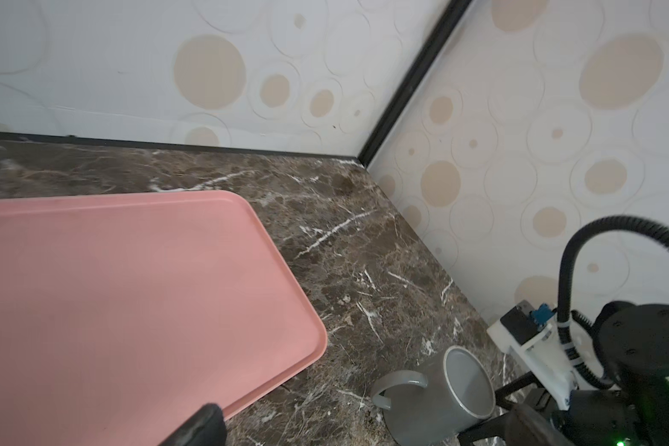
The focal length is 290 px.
- how far sideways is the mug seen at (433, 401) from the tool tip
Use centimeters. Just the number. Use signs: + is right.
= 7.5
- In which lateral direction, left or right, does the pink tray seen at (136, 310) sit relative to the gripper?
= left
- How far away along the pointing direction is the pink tray from the gripper fingertips (centimeters)? Just the number.
= 16.9
